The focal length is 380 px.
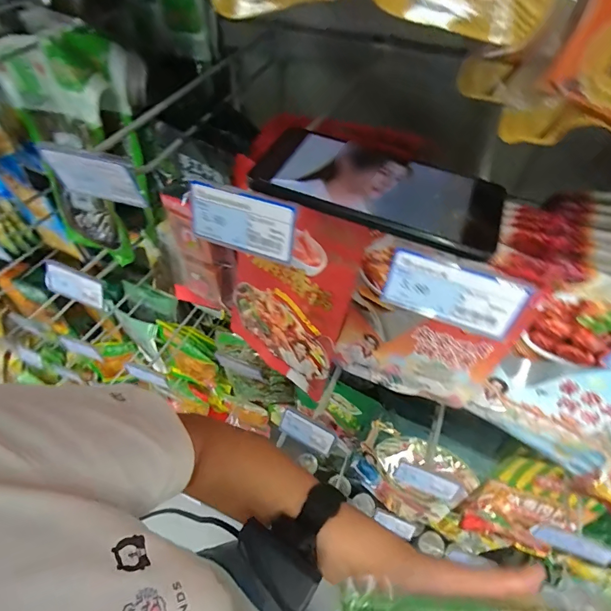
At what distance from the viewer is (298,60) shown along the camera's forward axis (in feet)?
1.876

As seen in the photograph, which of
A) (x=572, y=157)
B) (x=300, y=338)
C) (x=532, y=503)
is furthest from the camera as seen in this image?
(x=532, y=503)

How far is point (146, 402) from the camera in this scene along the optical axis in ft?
1.099

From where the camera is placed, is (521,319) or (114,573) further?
(521,319)

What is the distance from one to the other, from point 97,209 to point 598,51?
529 mm

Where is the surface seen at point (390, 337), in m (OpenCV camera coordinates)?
(0.082, 0.031, 0.372)

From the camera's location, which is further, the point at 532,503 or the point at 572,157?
the point at 532,503

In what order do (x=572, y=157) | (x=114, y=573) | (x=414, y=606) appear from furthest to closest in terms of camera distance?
1. (x=572, y=157)
2. (x=414, y=606)
3. (x=114, y=573)

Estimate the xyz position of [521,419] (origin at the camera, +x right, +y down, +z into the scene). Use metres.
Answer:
(0.210, 0.111, 0.375)

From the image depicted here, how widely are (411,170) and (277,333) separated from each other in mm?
231

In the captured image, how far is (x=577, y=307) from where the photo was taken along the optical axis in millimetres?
290

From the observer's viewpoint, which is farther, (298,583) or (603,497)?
(603,497)

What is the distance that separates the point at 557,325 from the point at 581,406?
0.085m

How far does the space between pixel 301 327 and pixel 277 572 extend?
21.1 centimetres

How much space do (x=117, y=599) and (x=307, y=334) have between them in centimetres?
25.6

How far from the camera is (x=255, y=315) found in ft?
1.529

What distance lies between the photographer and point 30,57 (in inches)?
16.81

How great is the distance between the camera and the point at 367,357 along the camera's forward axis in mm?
408

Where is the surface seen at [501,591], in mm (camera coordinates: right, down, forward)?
(130, 189, 254)

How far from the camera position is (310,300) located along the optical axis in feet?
1.223

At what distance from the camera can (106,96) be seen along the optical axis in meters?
0.427

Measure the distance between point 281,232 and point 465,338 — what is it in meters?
0.196

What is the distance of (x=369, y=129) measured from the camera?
0.406m
